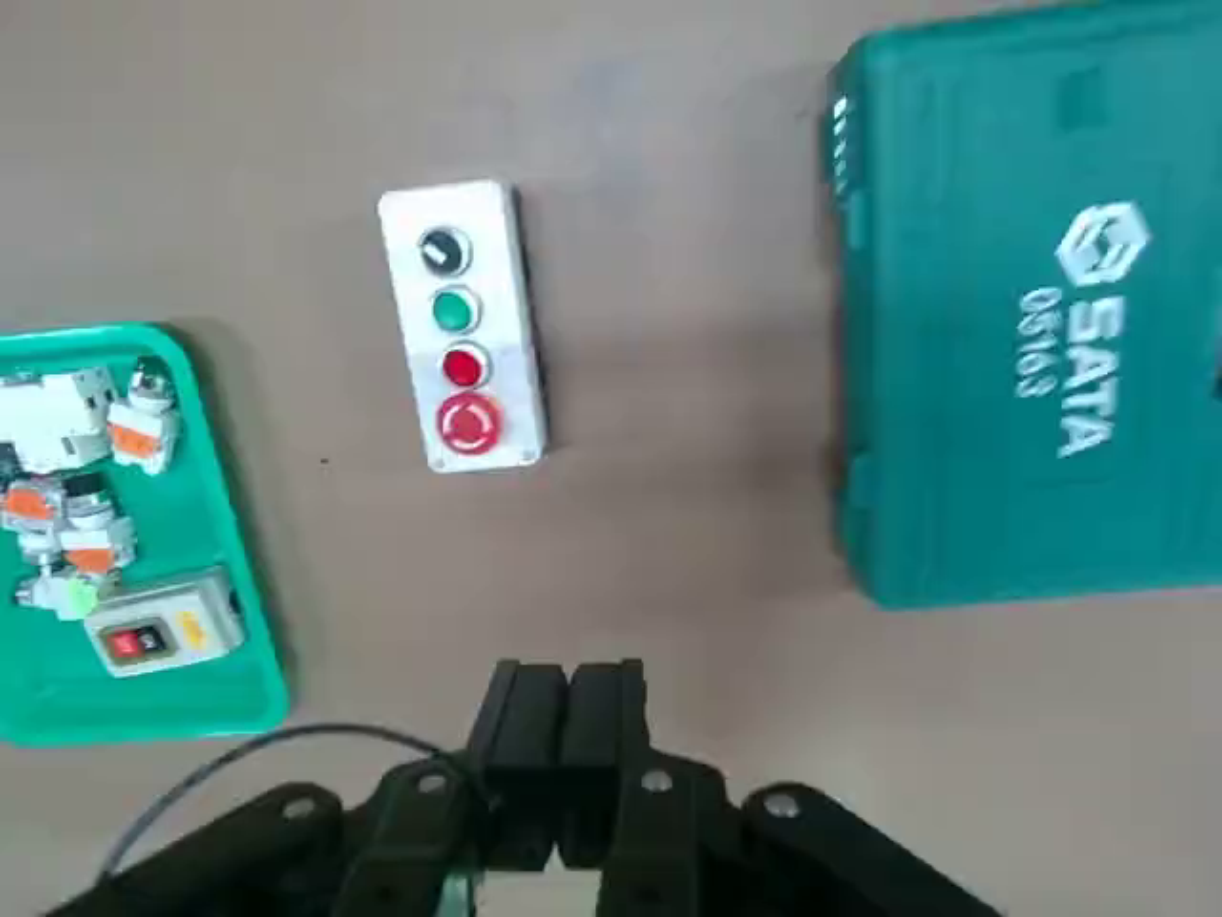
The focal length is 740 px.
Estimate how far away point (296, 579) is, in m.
0.580
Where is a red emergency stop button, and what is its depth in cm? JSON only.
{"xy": [463, 425], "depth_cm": 44.1}
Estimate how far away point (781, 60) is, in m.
0.441
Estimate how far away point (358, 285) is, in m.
0.499
